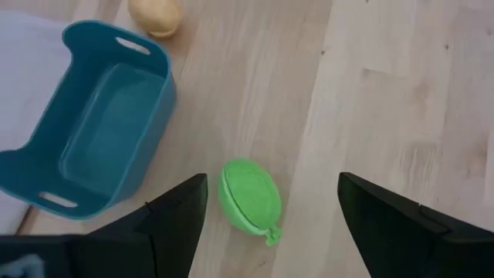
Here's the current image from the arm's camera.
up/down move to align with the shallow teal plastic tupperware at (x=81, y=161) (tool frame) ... down: 47 mm
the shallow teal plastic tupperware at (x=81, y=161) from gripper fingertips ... 212 mm
